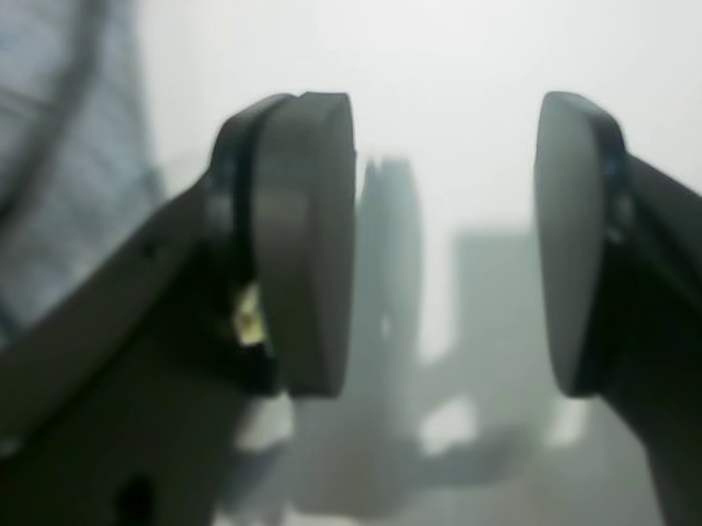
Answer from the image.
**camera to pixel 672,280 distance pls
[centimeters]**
7.2 cm from the camera.

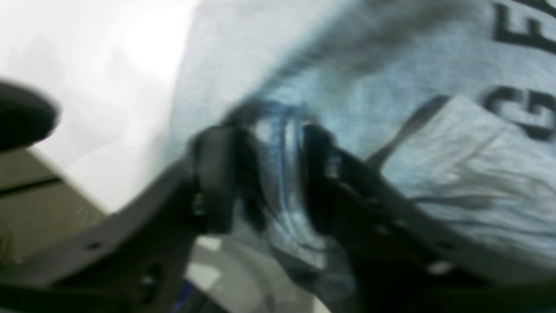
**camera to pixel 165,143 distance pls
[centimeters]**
17.9 cm from the camera.

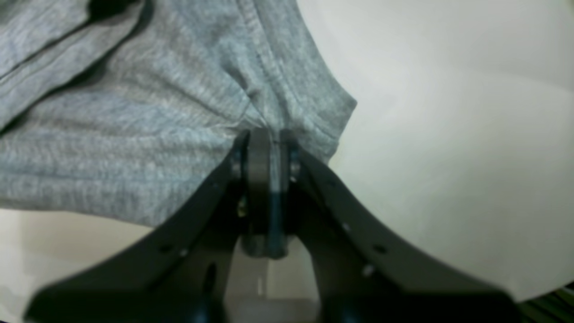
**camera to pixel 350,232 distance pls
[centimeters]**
6.1 cm from the camera.

